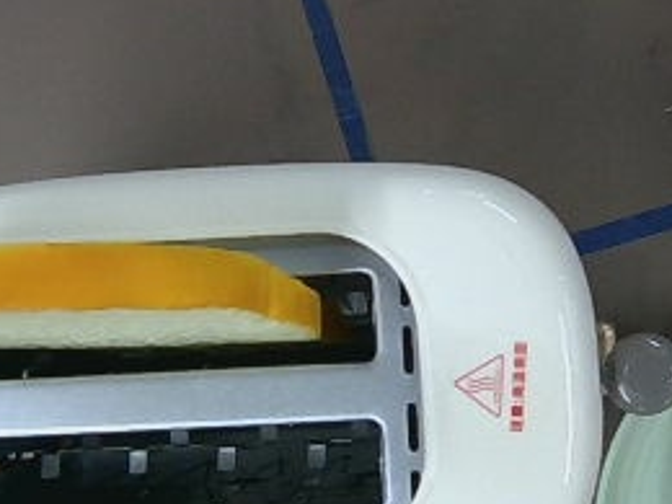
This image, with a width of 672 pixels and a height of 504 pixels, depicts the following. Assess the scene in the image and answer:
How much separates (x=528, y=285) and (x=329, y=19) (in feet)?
0.678

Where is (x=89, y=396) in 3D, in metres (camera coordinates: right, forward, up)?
(-0.070, 0.347, -0.041)

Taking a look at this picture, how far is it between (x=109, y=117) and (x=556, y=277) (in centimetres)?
24.5

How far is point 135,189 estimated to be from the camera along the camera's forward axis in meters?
0.350

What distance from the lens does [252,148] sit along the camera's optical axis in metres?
0.504

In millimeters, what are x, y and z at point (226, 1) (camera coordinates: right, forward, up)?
(-45, 503, 103)

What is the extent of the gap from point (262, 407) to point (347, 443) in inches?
1.80

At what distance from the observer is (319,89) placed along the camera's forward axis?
0.500m

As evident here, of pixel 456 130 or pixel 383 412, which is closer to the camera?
pixel 383 412

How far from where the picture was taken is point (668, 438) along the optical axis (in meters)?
0.481

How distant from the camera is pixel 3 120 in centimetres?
51.5

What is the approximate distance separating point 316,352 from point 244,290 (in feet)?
0.227

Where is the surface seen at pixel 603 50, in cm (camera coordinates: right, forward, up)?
(10.9, 48.6, 8.2)

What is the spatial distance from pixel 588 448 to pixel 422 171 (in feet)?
0.298

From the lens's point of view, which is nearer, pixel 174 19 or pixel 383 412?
pixel 383 412

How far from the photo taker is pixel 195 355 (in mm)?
349

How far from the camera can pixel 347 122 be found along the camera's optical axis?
499mm

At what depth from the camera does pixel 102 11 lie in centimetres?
50.9

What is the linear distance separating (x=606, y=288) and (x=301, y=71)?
154 mm

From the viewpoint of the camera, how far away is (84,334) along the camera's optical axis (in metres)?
0.317
